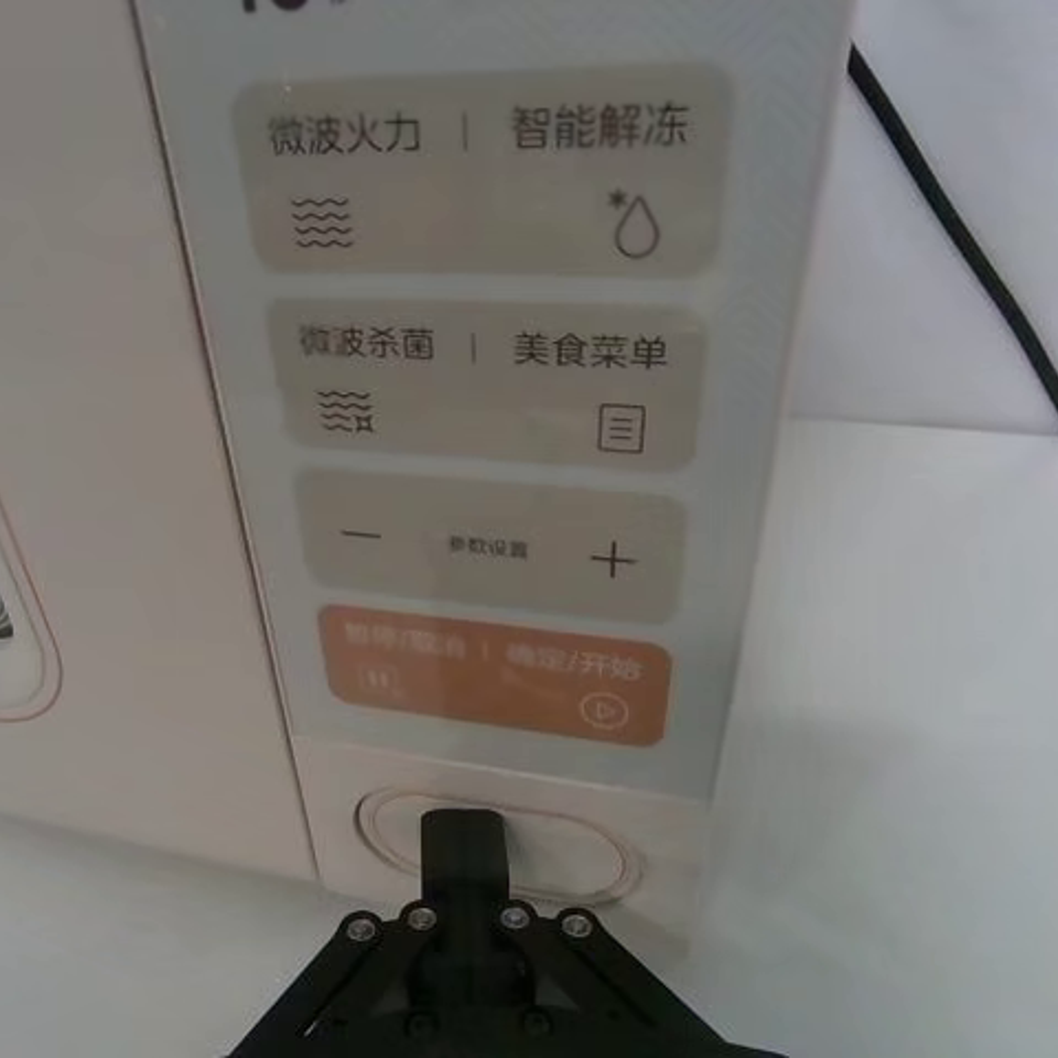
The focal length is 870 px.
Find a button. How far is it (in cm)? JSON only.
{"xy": [565, 854], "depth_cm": 16.9}
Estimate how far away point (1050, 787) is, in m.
0.227
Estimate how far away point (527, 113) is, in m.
0.097
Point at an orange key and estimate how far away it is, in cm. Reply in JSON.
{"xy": [494, 677], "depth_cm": 14.5}
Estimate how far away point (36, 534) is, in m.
0.160
